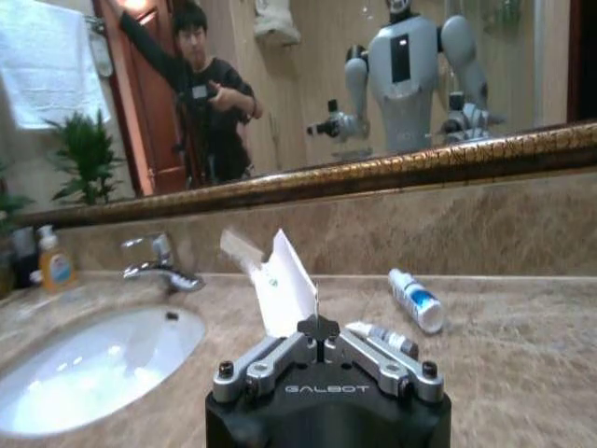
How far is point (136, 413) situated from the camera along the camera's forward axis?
1.358 feet

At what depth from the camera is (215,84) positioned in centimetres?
171.3

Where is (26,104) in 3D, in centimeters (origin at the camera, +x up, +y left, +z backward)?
(40.5, 116.1, -127.9)

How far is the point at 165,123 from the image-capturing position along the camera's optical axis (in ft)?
8.041

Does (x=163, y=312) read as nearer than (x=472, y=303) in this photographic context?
No

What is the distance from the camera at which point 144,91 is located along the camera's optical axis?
2.530m

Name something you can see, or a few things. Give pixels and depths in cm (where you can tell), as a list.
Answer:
- smaller tube [382, 337]
- flat white paper wrapper [284, 291]
- chrome tap [156, 262]: 72.5 cm
- blue band [416, 300]
- orange-liquid soap bottle [54, 264]: 98.3 cm

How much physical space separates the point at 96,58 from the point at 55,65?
0.903 feet

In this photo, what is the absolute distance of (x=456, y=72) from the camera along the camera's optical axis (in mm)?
1261

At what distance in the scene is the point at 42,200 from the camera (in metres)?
1.294

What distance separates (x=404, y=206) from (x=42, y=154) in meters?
1.519

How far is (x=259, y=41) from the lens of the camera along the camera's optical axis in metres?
2.588

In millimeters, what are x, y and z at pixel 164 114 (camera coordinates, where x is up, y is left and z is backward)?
(710, 1103, -2443)

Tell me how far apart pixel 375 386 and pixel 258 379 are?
0.160 ft

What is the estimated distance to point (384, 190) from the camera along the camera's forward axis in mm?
575

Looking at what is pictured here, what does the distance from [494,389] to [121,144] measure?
195.8 cm

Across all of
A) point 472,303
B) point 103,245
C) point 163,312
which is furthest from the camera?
point 103,245

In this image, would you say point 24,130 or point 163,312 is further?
point 24,130
